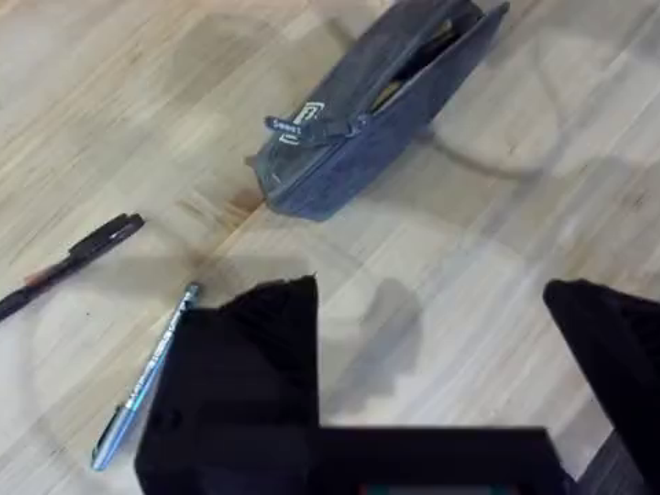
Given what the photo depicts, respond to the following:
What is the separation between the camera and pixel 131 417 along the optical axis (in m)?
0.347

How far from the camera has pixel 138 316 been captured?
1.184 feet

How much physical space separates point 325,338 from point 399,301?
6.9cm

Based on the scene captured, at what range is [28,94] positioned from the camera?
0.359m

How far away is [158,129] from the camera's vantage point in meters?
0.379

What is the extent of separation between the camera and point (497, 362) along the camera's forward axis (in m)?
0.428

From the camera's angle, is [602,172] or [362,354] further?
[602,172]

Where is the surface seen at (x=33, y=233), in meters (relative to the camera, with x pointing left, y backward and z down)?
(0.210, -0.350, -0.010)

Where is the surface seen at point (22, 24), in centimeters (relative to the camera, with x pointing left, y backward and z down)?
(22.5, -36.3, -16.3)

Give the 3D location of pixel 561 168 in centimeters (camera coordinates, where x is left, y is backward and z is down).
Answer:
(-21.2, -46.5, -7.2)

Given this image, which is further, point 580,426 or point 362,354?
point 580,426

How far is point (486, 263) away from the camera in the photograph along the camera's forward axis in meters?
0.436

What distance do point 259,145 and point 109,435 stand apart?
0.783 feet

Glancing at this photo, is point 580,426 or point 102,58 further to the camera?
point 580,426

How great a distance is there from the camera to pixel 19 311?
13.47 inches

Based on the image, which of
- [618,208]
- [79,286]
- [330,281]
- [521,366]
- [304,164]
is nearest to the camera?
[304,164]

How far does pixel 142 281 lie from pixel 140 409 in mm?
91

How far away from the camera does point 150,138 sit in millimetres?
377

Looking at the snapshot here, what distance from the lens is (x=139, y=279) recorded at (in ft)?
1.194

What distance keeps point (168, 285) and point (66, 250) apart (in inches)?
2.93

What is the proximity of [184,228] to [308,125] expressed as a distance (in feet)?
0.407

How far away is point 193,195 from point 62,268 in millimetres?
104

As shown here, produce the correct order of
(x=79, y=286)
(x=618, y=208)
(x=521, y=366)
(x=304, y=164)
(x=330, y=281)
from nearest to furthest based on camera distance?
1. (x=304, y=164)
2. (x=79, y=286)
3. (x=330, y=281)
4. (x=521, y=366)
5. (x=618, y=208)
